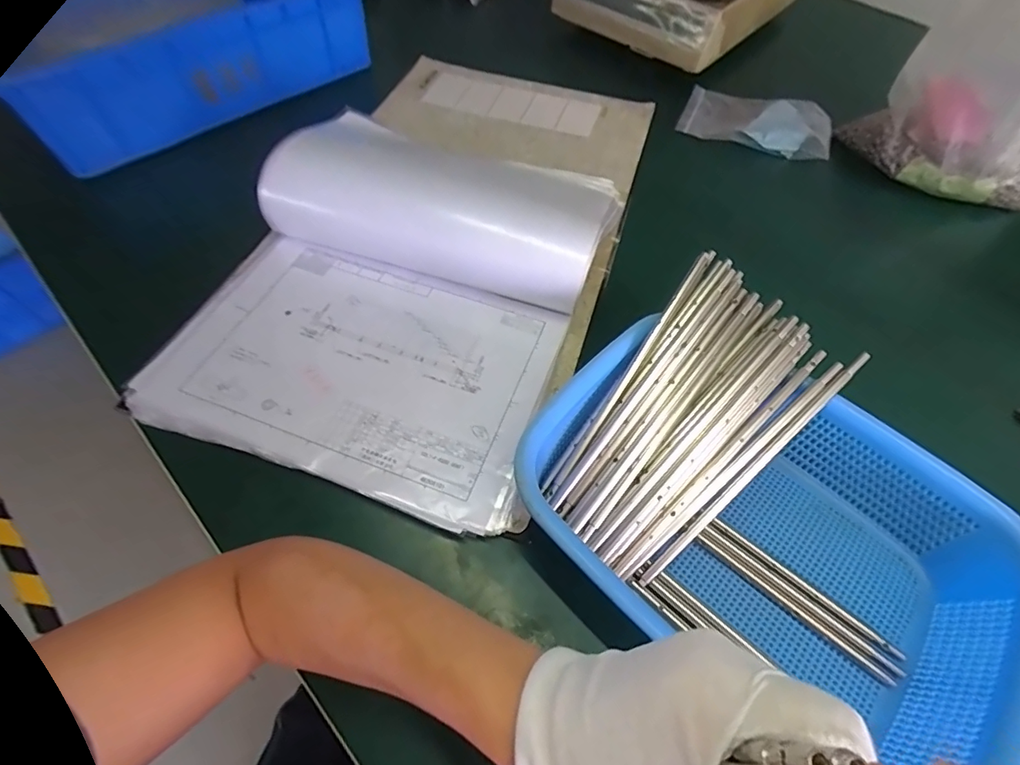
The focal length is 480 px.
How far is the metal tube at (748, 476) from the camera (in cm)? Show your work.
Edge pixels: (858, 356), (640, 584)
True span: about 21.4 cm
Span in pixels = sqrt((858 - 640)^2 + (584 - 356)^2) = 315 px
Depth = focal length * true span / span in pixels = 480 * 21.4 / 315 = 32.6 cm
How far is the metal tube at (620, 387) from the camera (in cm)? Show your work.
Edge pixels: (712, 251), (548, 490)
True span: about 21.0 cm
Span in pixels = sqrt((712 - 548)^2 + (490 - 251)^2) = 290 px
Depth = focal length * true span / span in pixels = 480 * 21.0 / 290 = 34.8 cm
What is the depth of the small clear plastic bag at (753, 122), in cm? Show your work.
Edge pixels: (681, 113), (832, 134)
True span: about 19.9 cm
Span in pixels = sqrt((832 - 681)^2 + (134 - 113)^2) = 152 px
Depth = focal length * true span / span in pixels = 480 * 19.9 / 152 = 62.8 cm
